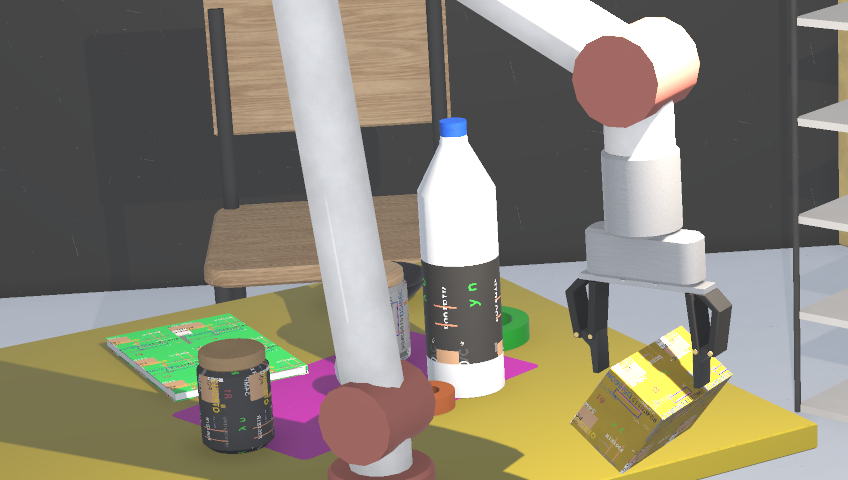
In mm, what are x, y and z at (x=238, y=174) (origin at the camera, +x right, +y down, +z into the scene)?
(-419, -148, 5084)

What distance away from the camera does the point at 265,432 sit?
2414 millimetres

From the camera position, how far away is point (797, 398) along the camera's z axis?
415.6cm

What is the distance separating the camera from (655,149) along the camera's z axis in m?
1.988

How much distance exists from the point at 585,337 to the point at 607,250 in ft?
0.314

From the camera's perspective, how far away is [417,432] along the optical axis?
7.412ft

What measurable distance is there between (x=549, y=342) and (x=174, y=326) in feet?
1.560

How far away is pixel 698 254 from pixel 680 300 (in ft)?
9.391

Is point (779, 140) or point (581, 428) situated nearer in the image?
point (581, 428)

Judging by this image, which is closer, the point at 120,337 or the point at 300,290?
the point at 120,337

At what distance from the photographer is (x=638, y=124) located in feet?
6.497

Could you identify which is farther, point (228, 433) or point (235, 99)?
point (235, 99)

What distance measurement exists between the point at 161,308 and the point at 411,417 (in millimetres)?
2835

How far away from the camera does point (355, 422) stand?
220.8cm

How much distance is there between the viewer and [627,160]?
198.8cm

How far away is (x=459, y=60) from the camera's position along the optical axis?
16.508 feet

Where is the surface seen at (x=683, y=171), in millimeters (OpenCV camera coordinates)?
(591, -156, 5122)
